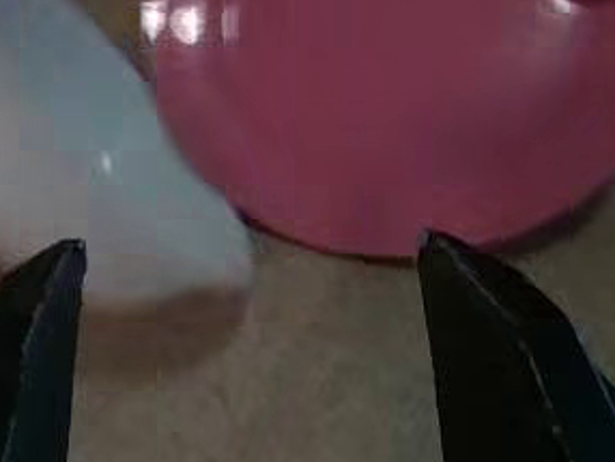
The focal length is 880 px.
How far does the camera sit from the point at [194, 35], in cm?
35.6 centimetres
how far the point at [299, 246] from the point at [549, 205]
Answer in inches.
3.6 inches
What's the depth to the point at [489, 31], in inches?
13.8 inches
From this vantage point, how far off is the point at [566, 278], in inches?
13.2 inches
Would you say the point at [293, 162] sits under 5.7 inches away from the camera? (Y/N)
N
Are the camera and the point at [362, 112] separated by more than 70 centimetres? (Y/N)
N
